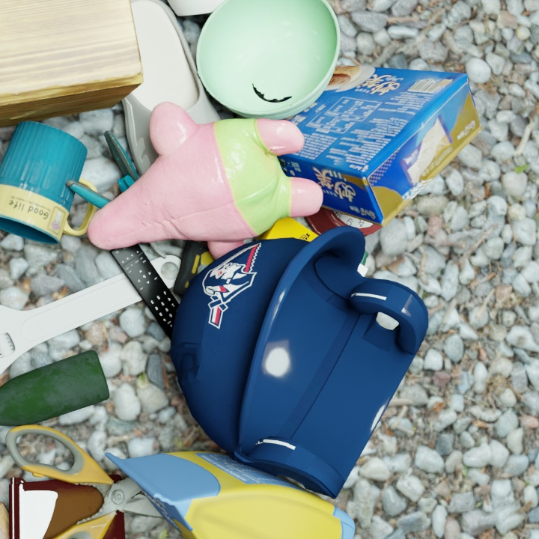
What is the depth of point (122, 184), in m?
0.724
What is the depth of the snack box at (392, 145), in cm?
72.5
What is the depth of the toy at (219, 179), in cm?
68.5
